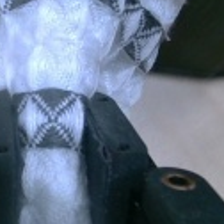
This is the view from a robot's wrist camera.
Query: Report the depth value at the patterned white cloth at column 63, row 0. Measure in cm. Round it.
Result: Around 9 cm.
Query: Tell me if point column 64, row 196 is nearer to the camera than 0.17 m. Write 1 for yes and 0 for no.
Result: 1
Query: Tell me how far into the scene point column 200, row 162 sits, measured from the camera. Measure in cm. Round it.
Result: 20 cm from the camera.
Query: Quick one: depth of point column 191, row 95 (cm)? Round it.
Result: I'd estimate 21 cm.
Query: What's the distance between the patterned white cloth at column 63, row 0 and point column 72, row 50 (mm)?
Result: 13 mm or so.
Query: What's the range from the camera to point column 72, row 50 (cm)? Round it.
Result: Its depth is about 9 cm.
